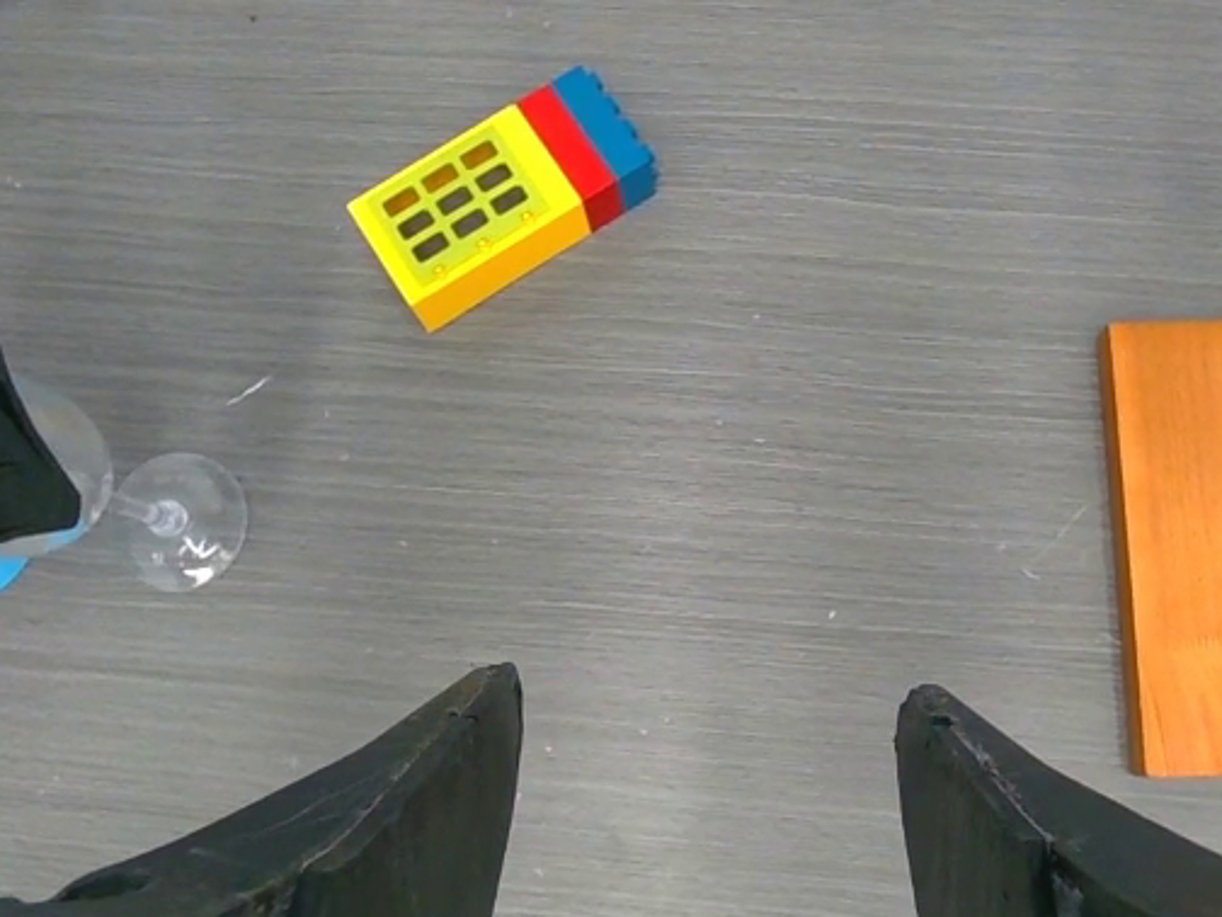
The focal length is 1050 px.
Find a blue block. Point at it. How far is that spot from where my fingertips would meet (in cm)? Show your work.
Where the fingertips would meet: at (702, 704), depth ≈ 14.9 cm
Blue block: at (578, 86), depth ≈ 51.0 cm
Forward = object depth - fingertip depth = 51.0 - 14.9 = 36.1 cm
Right of the fingertips ≈ -6.8 cm
Down from the fingertips ≈ -26.1 cm
Distance = √(forward² + right² + down²) = √(36.1² + (-6.8)² + (-26.1)²) = 45.1 cm
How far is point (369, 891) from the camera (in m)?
0.09
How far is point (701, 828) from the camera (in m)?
0.48
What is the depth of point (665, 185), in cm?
53.4
